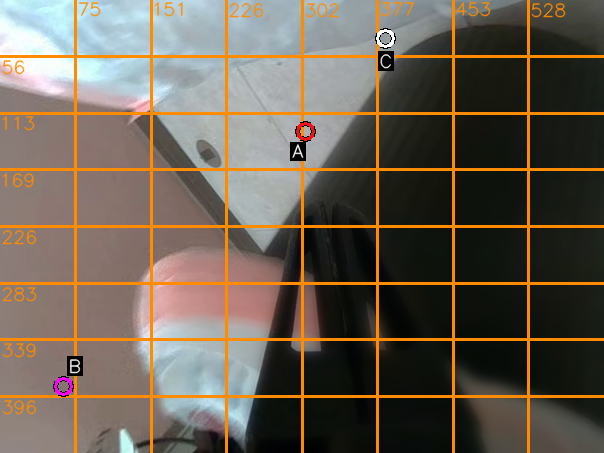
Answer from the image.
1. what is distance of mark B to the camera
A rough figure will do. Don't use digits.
Twenty-eight inches.
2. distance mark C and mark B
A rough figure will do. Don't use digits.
Twenty-nine inches.
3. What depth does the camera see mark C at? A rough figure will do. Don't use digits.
Sixteen inches.
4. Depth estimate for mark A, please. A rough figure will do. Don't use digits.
Twenty-two inches.
